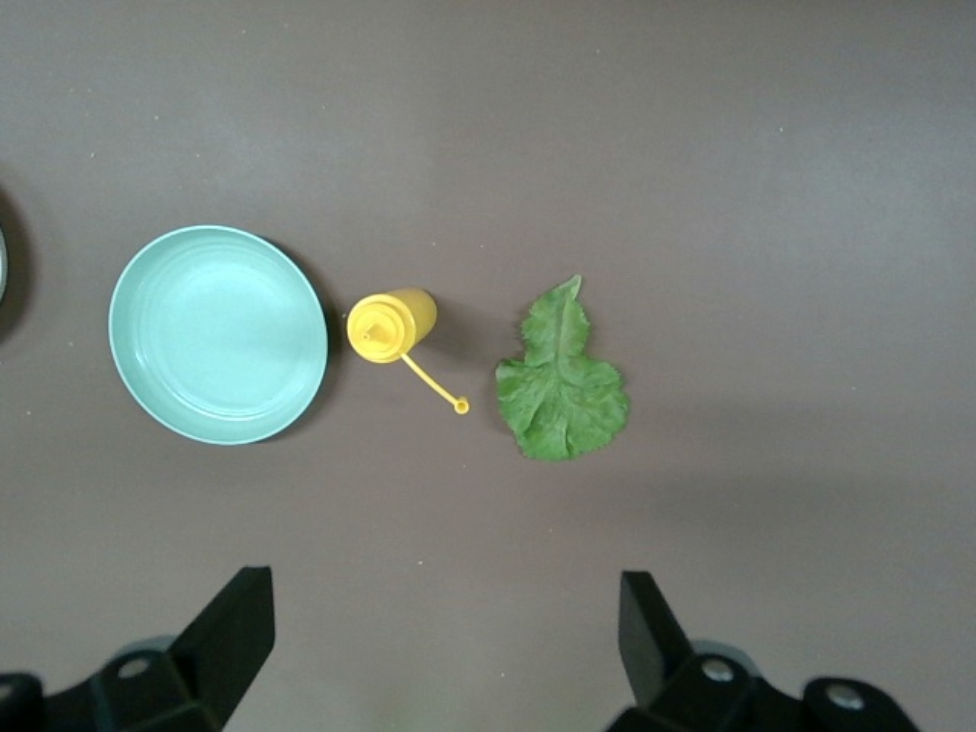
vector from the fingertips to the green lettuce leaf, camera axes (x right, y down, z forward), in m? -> (0.078, -0.026, 0.383)
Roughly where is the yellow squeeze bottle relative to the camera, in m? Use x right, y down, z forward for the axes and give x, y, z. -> (-0.069, -0.030, 0.393)
